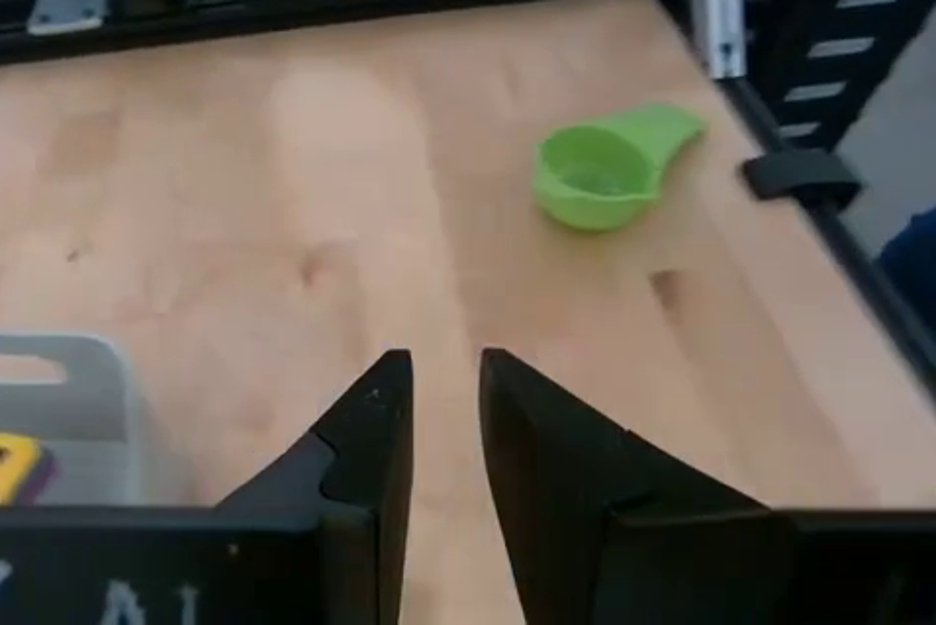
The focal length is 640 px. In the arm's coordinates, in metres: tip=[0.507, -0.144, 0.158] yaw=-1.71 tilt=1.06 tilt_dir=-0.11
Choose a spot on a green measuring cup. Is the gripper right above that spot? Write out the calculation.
Green measuring cup: pixel (604, 157)
Where the gripper would land: (436, 610)
Offset right in the image: about 0.096 m
Offset up in the image: about 0.201 m
Image right, in the arm's axes = (cos(yaw), sin(yaw)) = (cos(-1.71), sin(-1.71)) = (-0.139, -0.990)
Image up, in the arm's axes = (-sin(yaw), cos(yaw)) = (0.990, -0.139)
Move = offset right * image right + offset up * image up = 0.096 * (-0.139, -0.990) + 0.201 * (0.990, -0.139) = (0.186, -0.123) m
New position = tip + move = (0.507, -0.144) + (0.186, -0.123) = (0.693, -0.267) m
Distance to move = sqrt(0.186^2 + (-0.123)^2) = 0.223 m
Lined up (within 0.02 m)? 0.223 >= 0.02, so no
